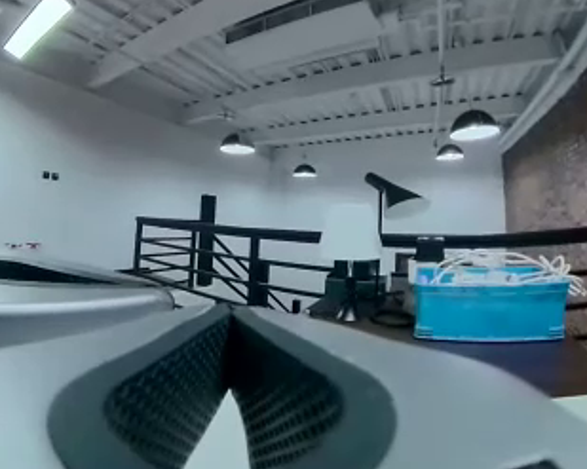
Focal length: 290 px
(1) What's the depth of the spot at (x=25, y=97) in this frame?
Solution: approx. 201 centimetres
(2) So which is further, the spot at (x=397, y=169) or the spot at (x=38, y=232)?
Solution: the spot at (x=397, y=169)
(3) Using depth, how far is the spot at (x=38, y=232) from the spot at (x=306, y=251)?
Solution: approx. 436 centimetres
